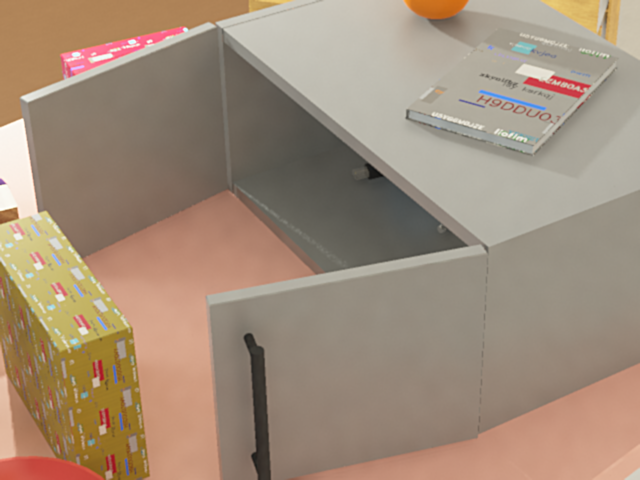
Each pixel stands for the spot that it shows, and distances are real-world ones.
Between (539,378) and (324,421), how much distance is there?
0.677ft

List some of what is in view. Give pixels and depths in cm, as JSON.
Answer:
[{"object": "plug", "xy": [366, 172], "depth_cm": 162.1}]

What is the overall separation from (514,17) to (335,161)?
26.4 cm

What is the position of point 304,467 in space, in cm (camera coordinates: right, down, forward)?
(-1.3, 19.2, 126.5)

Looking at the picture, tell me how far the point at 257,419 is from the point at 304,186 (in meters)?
0.489

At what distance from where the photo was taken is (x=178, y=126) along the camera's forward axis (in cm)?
155.0

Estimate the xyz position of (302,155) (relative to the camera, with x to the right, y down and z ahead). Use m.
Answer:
(-0.019, -0.094, 1.663)

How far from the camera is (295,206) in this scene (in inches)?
62.52

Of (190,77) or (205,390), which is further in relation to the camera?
(190,77)

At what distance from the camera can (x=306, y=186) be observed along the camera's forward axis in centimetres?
162.0

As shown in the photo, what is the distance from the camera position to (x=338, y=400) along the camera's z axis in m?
1.234

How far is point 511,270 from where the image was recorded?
1.226 meters

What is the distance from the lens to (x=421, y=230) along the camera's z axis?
154.6 centimetres

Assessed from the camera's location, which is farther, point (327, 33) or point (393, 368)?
point (327, 33)

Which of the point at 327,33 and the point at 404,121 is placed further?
the point at 327,33

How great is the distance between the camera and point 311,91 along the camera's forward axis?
1.412 m

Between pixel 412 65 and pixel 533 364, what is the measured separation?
32.8 cm

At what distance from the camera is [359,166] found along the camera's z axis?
165.1 centimetres
